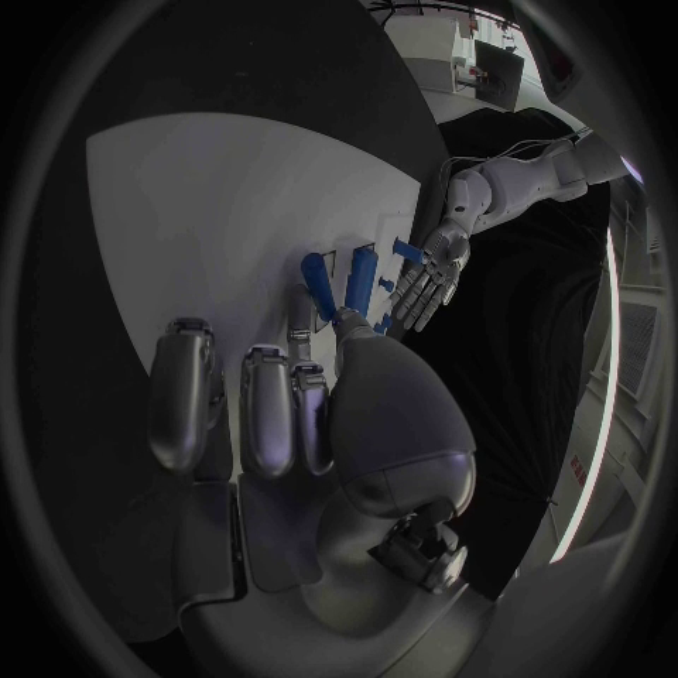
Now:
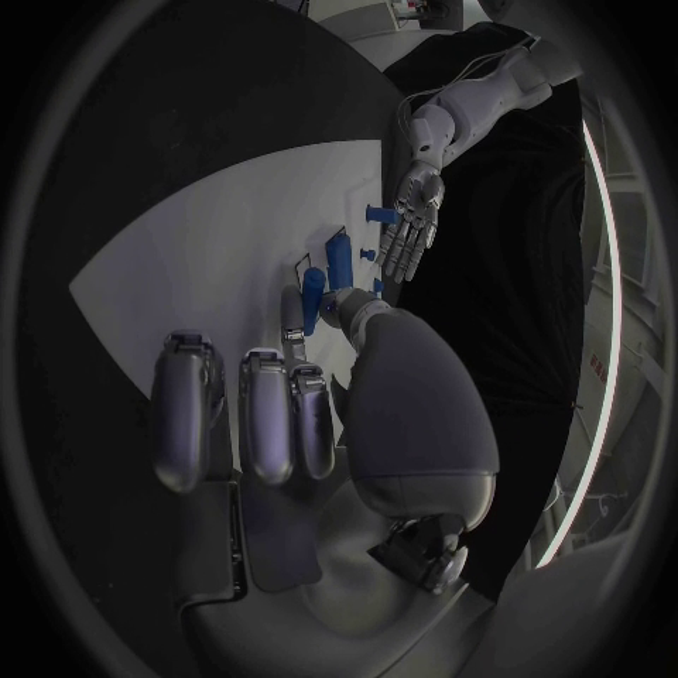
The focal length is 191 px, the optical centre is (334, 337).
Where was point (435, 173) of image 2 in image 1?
[464, 236]
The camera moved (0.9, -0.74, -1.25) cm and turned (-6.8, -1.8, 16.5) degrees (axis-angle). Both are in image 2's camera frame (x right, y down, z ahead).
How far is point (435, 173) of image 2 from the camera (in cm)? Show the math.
Same point in image 1: (464, 236)
Lens distortion: too large to triangulate
Estimated depth ~ 27.6 cm
